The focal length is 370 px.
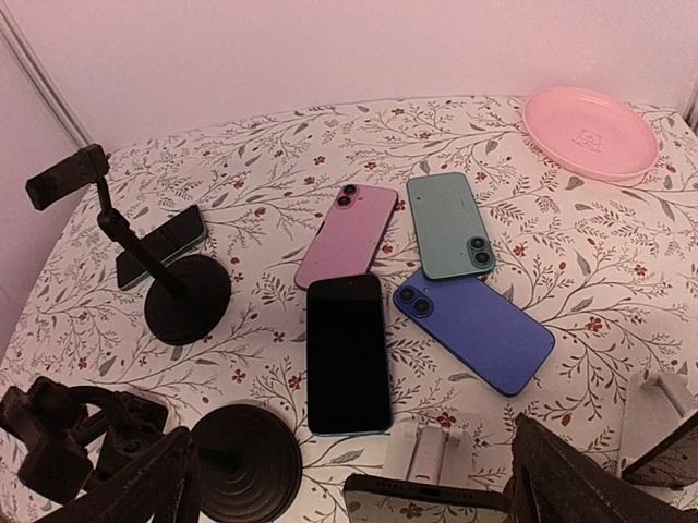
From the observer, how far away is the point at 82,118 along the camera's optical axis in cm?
60.7

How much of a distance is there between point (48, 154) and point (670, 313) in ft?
3.331

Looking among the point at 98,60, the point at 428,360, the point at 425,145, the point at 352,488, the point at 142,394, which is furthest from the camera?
the point at 98,60

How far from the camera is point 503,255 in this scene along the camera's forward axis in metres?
0.349

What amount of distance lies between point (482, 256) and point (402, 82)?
33.0cm

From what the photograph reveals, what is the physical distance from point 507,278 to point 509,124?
25.3 centimetres

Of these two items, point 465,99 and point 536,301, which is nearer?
point 536,301

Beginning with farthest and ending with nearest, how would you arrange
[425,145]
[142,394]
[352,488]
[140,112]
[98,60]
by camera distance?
1. [140,112]
2. [98,60]
3. [425,145]
4. [142,394]
5. [352,488]

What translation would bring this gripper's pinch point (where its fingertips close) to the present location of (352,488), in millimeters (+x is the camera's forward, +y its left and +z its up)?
(35, 0, -38)

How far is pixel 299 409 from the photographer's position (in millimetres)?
303

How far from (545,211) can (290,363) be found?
0.309 meters

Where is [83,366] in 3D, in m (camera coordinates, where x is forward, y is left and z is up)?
(0.370, 0.334, -0.134)

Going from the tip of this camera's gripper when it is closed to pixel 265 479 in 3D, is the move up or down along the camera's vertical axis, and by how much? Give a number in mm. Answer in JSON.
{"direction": "down", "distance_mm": 124}

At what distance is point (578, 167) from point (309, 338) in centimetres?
34.8

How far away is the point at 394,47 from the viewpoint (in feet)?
1.555

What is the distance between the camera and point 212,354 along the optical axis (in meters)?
0.350

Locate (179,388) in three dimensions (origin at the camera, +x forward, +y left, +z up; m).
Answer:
(0.334, 0.173, -0.130)

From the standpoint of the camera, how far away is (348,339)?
1.047 ft

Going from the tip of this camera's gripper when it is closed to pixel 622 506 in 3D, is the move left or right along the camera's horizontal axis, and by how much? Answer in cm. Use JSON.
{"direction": "right", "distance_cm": 5.0}

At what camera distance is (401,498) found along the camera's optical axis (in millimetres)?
122

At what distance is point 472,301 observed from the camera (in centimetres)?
32.1

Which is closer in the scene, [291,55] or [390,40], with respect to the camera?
[390,40]

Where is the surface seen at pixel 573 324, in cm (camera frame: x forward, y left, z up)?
(29.2, -20.2, -5.9)

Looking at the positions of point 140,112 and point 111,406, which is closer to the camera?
point 111,406

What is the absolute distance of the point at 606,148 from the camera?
39.7cm

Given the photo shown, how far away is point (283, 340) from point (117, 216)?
0.633 ft

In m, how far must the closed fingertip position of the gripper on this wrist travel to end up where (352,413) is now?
0.205
